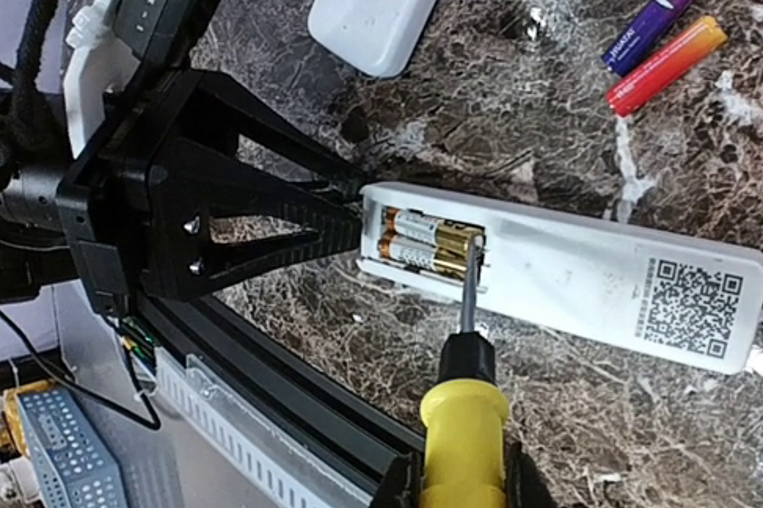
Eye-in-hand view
Q: To push the red-orange battery at x=666, y=63 off the farther of the photo's left and right edges, which side of it do I poke, left or right? Format: JSON
A: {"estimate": "right"}
Q: For the quickest grab of the white remote control, should the gripper parked at the right or left edge of the picture be used? Format: JSON
A: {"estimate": "right"}
Q: Someone facing the camera is told to glance toward the red-orange battery at x=666, y=63. With 12 o'clock straight ahead, should they glance nearer 9 o'clock or 3 o'clock? Format: JSON
A: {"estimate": "9 o'clock"}
